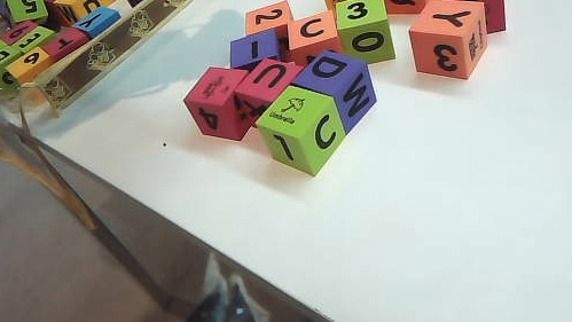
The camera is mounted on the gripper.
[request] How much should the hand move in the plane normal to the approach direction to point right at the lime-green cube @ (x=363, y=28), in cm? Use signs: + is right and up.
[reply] [+8.8, -13.4]
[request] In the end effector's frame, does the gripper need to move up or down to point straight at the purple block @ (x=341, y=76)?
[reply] down
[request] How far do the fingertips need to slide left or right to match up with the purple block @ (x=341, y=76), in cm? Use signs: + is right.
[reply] +6.0
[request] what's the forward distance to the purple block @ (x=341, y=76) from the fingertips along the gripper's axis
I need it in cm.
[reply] 33.6
